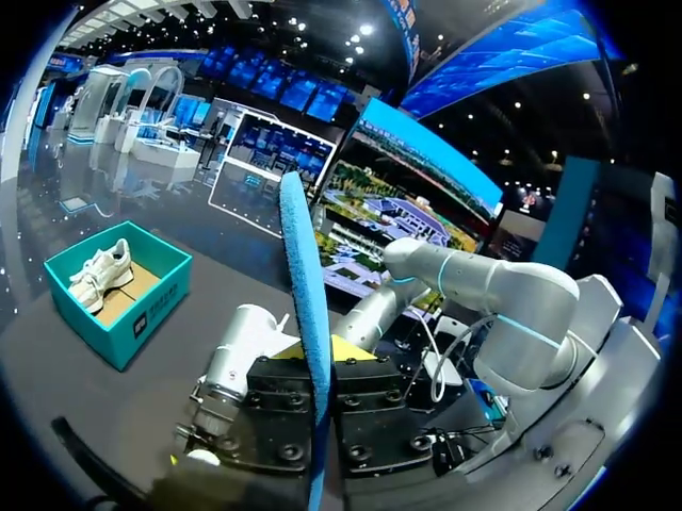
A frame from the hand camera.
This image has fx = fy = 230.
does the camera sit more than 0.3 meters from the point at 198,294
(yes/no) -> Yes
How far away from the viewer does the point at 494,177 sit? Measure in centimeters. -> 545.0 centimeters
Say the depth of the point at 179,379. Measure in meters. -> 0.360 meters
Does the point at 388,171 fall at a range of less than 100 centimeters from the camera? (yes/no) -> No
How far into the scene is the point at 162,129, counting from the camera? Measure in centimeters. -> 343.8 centimeters
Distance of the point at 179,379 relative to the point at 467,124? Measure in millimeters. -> 6626 millimeters
